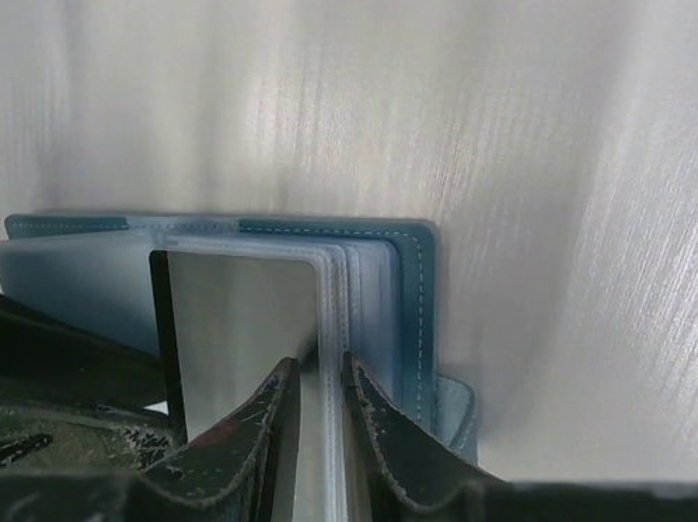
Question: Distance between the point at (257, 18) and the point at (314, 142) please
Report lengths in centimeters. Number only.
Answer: 3.6

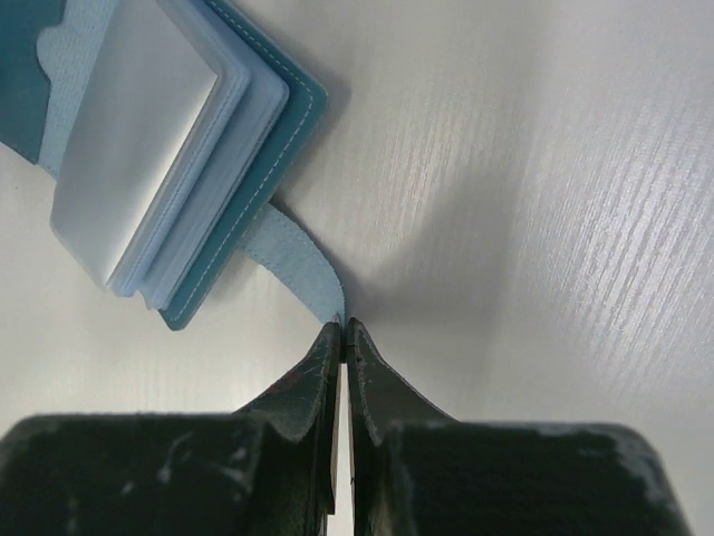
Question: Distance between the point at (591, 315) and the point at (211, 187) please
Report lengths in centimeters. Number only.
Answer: 12.1

